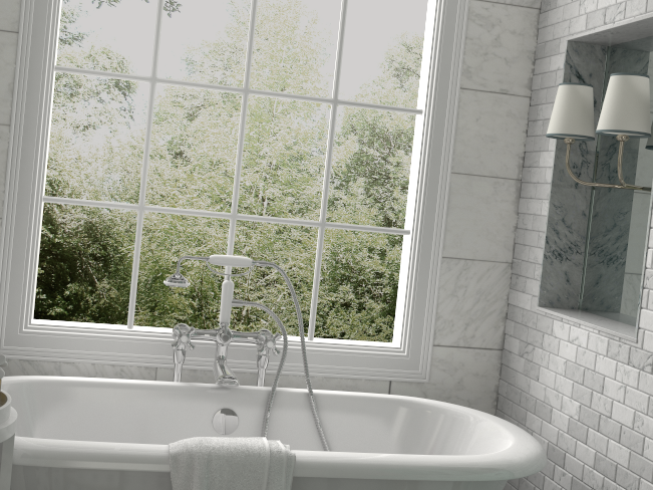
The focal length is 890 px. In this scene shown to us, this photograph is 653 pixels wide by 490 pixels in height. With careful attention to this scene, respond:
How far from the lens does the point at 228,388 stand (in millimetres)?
3427

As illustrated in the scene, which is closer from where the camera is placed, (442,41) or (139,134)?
(442,41)

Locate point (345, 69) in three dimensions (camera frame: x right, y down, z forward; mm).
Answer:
(190, -1762, 8911)

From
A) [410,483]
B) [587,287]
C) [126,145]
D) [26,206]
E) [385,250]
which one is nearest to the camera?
[410,483]

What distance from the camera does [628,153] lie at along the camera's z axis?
11.4 ft

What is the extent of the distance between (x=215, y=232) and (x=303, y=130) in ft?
4.43

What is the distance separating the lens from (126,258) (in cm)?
856

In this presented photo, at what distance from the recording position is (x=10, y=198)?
3.42 m

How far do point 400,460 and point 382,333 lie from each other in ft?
21.3

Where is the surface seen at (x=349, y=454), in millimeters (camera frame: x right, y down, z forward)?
(69, 638, 2742)

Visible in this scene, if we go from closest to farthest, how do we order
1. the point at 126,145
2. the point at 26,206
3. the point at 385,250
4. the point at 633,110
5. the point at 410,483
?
the point at 410,483
the point at 633,110
the point at 26,206
the point at 126,145
the point at 385,250

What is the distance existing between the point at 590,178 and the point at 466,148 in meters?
0.52

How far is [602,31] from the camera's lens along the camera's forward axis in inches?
133

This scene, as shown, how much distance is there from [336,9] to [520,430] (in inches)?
250

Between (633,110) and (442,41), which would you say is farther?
(442,41)

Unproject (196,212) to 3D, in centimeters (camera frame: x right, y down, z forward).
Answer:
(-54, -13, 364)

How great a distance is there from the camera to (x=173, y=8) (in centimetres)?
846

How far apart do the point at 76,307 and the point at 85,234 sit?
713 millimetres

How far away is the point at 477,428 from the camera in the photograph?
3406mm

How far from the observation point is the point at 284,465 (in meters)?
2.61

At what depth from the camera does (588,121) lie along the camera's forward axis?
11.2 feet

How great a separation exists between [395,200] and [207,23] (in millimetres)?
2594

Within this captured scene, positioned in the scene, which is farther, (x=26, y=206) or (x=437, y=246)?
(x=437, y=246)
